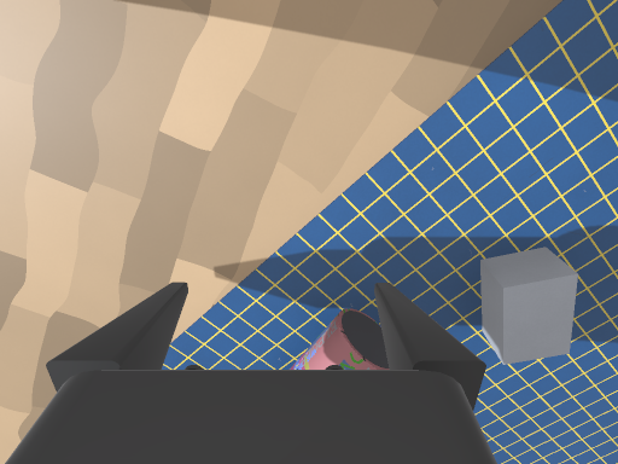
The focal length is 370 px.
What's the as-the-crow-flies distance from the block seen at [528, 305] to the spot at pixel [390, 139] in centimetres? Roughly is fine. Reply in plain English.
~8 cm
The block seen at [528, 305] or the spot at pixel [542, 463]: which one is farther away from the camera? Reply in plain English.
That would be the spot at pixel [542, 463].
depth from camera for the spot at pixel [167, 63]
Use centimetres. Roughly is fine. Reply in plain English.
That's 12 cm.
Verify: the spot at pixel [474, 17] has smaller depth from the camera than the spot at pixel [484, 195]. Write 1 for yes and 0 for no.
1
